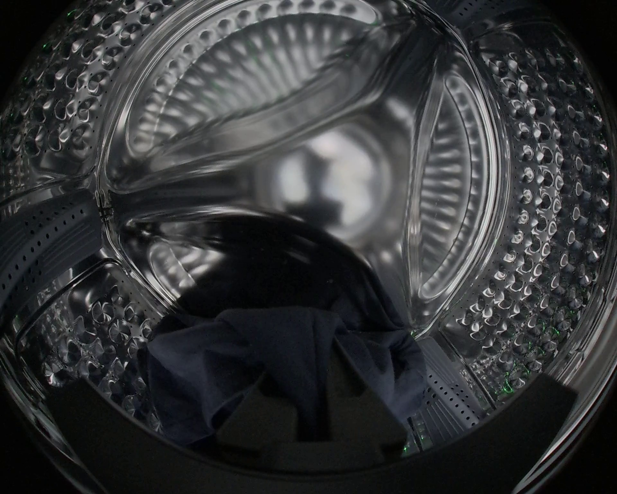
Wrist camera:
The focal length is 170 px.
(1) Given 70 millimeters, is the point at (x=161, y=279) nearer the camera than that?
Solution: No.
